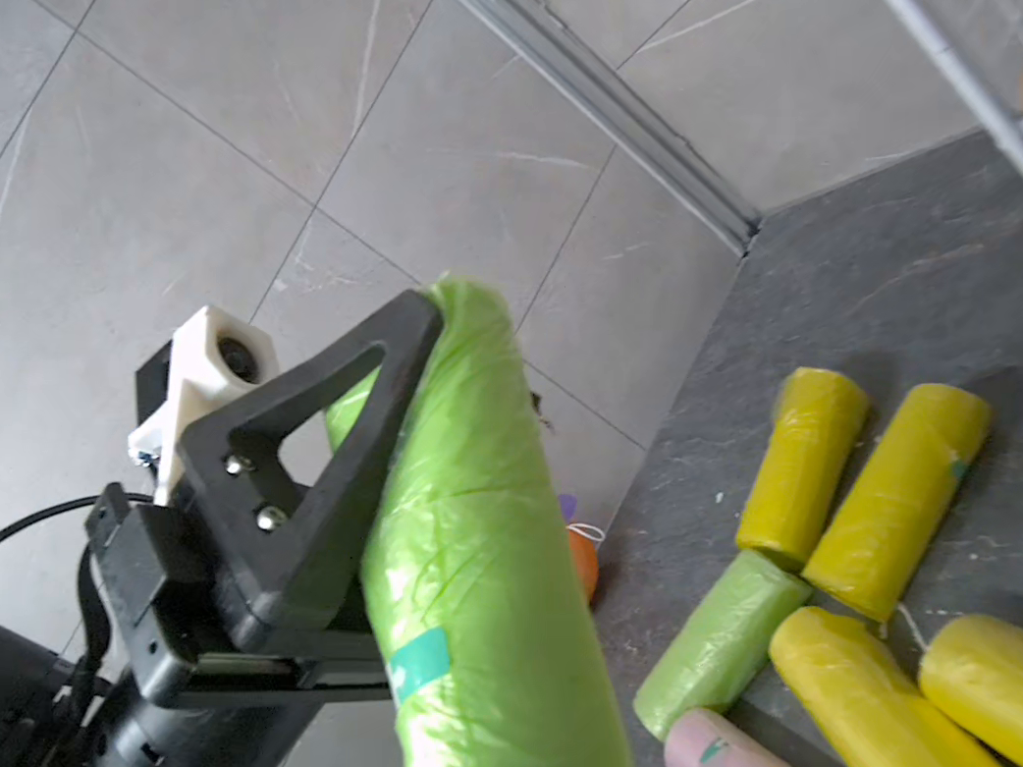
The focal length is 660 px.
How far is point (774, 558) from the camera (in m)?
0.466
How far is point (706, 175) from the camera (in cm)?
78.7
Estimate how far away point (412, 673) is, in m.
0.138
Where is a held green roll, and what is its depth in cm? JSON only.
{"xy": [492, 584], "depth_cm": 13.8}
